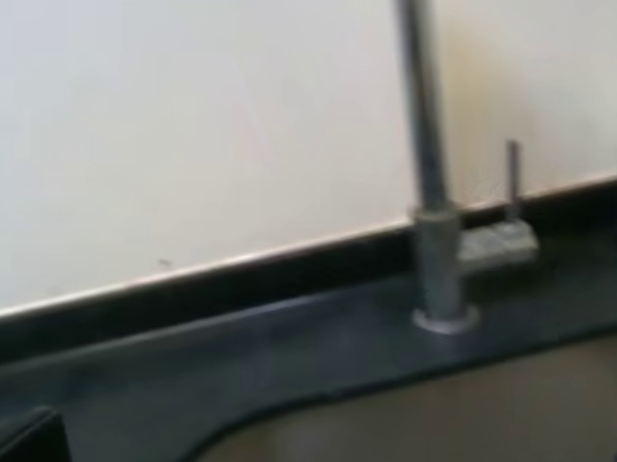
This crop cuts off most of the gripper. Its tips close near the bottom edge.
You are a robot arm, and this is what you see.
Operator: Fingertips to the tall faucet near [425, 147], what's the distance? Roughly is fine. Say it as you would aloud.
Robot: thirty-two centimetres
